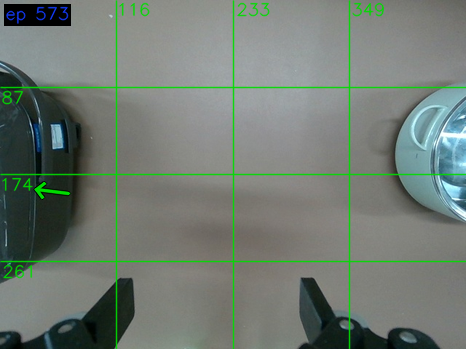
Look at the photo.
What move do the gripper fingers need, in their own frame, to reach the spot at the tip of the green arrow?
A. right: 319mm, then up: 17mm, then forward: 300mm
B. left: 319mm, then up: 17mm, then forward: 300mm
B. left: 319mm, then up: 17mm, then forward: 300mm
